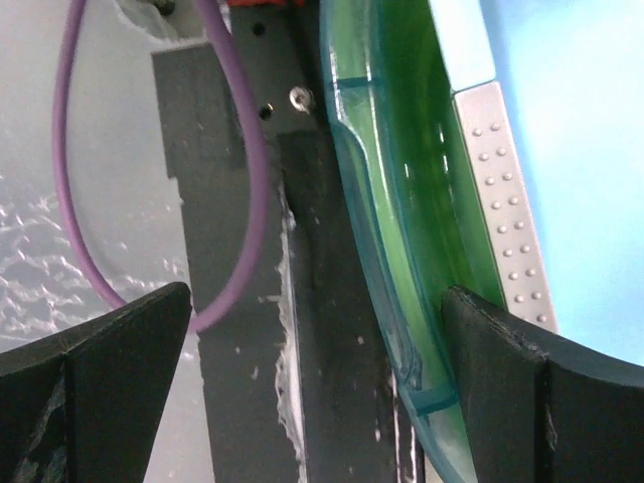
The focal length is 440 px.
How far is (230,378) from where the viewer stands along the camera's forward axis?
0.244 m

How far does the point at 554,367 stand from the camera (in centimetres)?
7.5

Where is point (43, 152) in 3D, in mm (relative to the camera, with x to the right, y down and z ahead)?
(-159, -51, 251)

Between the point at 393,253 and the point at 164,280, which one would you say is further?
the point at 164,280

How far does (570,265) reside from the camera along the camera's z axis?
0.598ft

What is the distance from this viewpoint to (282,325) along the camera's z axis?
235 millimetres

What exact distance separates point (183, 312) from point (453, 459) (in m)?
0.100

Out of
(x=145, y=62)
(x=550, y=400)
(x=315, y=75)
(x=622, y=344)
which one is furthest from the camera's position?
(x=145, y=62)

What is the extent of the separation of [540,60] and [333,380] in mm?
181

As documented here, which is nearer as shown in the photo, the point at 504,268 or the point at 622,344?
the point at 504,268

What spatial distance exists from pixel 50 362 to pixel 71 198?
19.8 centimetres

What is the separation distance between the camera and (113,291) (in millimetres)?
250

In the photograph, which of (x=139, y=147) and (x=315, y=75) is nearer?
(x=315, y=75)

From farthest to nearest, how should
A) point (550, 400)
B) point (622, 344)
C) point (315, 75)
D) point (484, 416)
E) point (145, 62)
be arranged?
point (145, 62), point (315, 75), point (622, 344), point (484, 416), point (550, 400)

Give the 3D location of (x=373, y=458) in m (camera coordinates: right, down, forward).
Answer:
(0.028, 0.119, 0.238)

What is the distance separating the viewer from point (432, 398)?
0.134m

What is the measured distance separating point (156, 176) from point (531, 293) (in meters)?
0.196

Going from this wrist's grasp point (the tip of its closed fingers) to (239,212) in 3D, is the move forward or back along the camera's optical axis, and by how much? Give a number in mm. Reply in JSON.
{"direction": "forward", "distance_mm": 82}

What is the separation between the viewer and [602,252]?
181mm

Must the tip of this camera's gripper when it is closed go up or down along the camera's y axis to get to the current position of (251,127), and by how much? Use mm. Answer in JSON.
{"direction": "up", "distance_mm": 75}

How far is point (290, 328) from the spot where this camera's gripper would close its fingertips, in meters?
0.091

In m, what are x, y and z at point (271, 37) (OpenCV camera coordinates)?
(-0.025, -0.100, 0.213)

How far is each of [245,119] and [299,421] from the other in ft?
0.538

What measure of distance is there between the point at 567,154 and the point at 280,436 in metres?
0.202

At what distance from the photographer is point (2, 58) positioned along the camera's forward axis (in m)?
0.248

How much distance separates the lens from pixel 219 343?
243mm

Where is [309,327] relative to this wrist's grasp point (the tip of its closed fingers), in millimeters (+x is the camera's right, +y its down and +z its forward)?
(-4, 28, 84)
